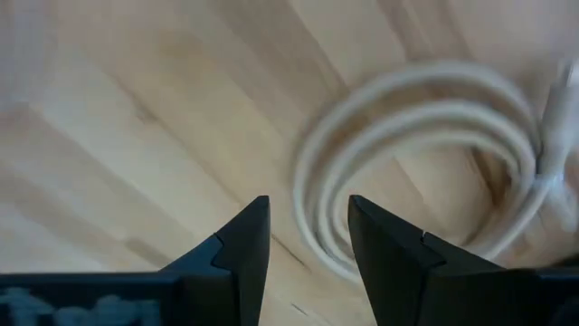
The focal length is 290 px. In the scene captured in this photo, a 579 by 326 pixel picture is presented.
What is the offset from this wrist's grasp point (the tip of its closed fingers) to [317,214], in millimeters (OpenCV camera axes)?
(7, 13, 72)

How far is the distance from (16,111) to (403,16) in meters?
0.200

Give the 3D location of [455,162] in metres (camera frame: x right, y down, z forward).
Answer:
(0.096, 0.000, 0.168)

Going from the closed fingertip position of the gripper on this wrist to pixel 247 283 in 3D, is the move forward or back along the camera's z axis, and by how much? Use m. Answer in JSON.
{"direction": "back", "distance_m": 0.041}

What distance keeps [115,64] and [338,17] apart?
109 millimetres

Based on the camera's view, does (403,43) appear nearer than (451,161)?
Yes

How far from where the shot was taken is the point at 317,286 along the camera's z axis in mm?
219

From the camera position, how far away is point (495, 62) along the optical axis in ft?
0.469

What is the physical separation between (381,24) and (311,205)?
105mm

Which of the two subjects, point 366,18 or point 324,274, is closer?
point 366,18

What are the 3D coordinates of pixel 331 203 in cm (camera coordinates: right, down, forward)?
(2.6, 2.4, 17.9)

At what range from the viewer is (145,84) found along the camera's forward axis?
0.481 ft

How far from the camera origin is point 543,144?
0.161 metres

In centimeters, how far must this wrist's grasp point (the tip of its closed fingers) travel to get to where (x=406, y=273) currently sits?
4.3

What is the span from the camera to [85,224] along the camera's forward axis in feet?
0.620

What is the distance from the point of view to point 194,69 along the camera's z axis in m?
0.143

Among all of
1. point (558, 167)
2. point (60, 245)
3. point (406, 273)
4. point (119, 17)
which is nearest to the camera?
point (406, 273)

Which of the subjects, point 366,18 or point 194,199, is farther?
point 194,199

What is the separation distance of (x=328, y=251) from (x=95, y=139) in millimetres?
155

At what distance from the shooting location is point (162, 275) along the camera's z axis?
3.6 cm

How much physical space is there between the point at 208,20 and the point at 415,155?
12.8 centimetres

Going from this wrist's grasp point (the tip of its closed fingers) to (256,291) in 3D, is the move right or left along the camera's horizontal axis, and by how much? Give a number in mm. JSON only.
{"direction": "left", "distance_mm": 19}

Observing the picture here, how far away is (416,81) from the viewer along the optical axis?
0.483ft

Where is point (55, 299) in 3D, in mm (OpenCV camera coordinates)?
(-28, 16, 35)

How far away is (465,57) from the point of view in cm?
14.2

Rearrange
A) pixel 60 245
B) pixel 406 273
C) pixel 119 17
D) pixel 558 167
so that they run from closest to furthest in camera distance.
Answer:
1. pixel 406 273
2. pixel 119 17
3. pixel 558 167
4. pixel 60 245

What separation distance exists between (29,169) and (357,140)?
19.0 centimetres
